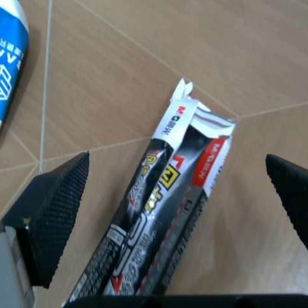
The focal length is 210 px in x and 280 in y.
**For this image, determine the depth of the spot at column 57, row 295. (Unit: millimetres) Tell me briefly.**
Close to 189 mm.

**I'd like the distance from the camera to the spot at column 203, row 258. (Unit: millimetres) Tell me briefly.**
Around 188 mm.

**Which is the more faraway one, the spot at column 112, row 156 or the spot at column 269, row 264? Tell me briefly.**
The farther one is the spot at column 112, row 156.

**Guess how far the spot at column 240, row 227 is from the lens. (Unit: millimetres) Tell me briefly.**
192 mm from the camera.

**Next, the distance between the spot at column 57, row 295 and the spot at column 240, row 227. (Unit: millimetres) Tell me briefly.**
Roughly 177 mm.

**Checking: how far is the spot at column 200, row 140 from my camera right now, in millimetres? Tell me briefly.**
About 196 mm.

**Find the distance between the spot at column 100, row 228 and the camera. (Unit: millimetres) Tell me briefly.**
The spot at column 100, row 228 sits about 202 mm away.

